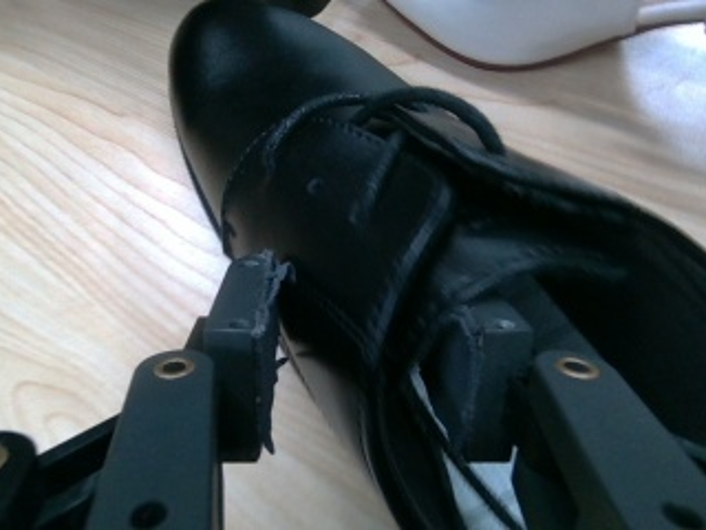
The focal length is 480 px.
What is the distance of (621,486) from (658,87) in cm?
21.3

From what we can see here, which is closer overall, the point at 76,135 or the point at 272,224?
the point at 272,224

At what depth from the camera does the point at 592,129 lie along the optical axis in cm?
20.8

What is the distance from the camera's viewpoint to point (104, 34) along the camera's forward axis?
0.878ft

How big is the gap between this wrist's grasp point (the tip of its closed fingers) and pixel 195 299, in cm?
10.4

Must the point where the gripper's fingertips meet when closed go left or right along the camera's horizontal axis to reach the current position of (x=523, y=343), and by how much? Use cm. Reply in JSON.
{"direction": "right", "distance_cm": 2.7}

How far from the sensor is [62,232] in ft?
0.705

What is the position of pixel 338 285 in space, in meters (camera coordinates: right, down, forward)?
(-0.003, 0.004, 0.090)

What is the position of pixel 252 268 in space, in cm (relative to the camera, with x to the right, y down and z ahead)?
(-2.0, 0.1, 9.3)

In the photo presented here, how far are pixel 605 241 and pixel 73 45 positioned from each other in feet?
0.988

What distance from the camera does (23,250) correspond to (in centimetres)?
21.4

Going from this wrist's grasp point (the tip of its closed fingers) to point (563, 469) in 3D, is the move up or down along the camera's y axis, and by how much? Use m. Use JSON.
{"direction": "down", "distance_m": 0.018}

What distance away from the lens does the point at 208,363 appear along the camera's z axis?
0.227ft

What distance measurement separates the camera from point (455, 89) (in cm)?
22.3

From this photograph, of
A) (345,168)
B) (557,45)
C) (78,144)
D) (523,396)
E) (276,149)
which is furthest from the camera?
(78,144)

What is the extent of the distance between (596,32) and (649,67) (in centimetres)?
3.7

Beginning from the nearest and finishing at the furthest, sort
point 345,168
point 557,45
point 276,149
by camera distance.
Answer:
1. point 345,168
2. point 276,149
3. point 557,45

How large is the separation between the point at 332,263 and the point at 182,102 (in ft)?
0.424

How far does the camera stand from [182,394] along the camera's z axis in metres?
0.062

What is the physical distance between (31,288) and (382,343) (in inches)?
7.69

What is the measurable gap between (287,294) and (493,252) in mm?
41

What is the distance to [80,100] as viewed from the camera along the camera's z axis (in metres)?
0.249

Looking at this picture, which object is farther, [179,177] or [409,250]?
[179,177]

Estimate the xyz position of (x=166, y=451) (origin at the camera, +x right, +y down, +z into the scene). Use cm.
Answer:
(-2.1, 2.1, 5.3)

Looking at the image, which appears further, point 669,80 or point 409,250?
point 669,80

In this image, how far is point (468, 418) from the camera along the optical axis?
0.077m

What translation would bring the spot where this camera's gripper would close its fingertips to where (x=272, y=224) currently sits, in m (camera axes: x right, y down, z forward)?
(-0.018, -0.016, 0.002)
